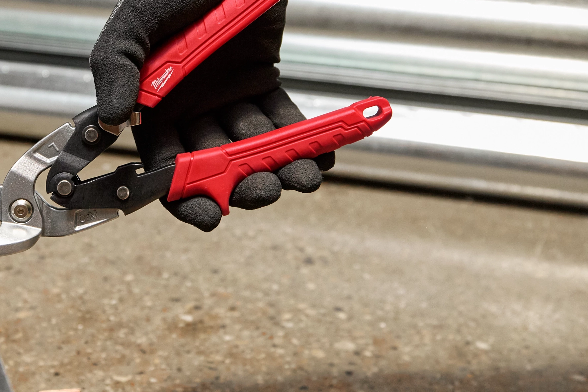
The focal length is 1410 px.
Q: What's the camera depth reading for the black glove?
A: 86.6 cm
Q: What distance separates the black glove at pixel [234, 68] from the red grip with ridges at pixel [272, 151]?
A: 7.5 cm
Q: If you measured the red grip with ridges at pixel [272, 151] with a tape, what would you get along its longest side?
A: 13.5 cm
